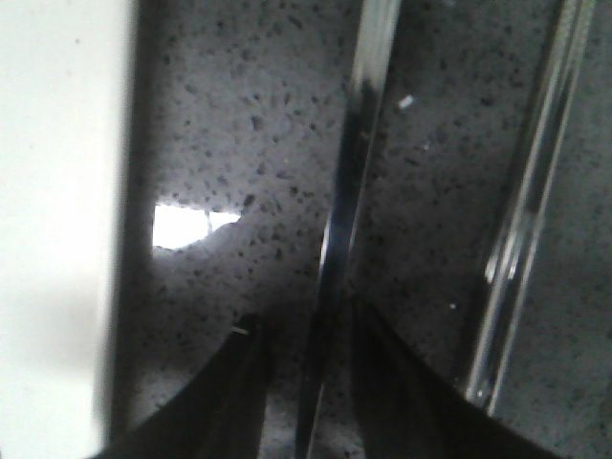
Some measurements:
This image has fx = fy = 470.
Of the two, the surface at 245,375 and the surface at 522,401, which is closest to the camera?
surface at 245,375

Can you tell how far the surface at 390,41 is from the camera? [centimetres] A rough figure will do.
11

How much distance separates the camera from the surface at 407,43? [centimetres] A rough figure will do.
11

